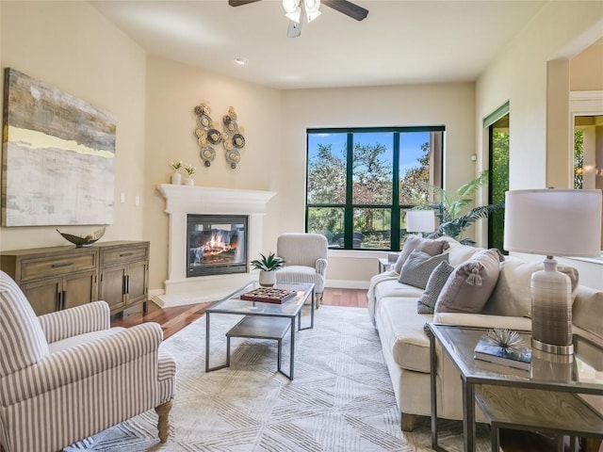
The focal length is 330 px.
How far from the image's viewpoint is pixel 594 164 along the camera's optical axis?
3871mm

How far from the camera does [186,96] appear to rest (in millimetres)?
4754

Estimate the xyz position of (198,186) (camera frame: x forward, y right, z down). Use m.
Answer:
(4.68, -1.45, -0.55)

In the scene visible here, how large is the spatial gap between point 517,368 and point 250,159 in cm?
470

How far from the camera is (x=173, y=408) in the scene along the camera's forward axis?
197 cm

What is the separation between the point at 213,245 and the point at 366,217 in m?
2.52

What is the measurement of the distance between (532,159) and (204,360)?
365 cm

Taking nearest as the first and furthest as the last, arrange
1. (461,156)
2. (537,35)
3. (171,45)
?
(537,35), (171,45), (461,156)

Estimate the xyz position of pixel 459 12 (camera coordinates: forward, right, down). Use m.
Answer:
(3.36, 1.59, -2.15)

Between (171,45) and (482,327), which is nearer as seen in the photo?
(482,327)

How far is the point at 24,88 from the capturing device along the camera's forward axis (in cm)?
271

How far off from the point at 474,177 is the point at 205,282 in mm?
4395

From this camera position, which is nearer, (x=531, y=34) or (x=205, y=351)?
(x=205, y=351)

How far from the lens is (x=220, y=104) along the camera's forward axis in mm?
5039

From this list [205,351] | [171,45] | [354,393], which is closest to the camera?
[354,393]

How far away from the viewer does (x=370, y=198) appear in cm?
560

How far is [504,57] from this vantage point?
4062 millimetres

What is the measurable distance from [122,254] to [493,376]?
3.48 meters

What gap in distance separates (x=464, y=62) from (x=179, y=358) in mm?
4898

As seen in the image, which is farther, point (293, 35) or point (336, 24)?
point (336, 24)

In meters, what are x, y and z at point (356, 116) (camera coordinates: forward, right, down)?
(5.46, 0.90, -1.80)

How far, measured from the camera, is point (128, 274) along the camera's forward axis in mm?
3625

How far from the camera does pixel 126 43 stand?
404cm
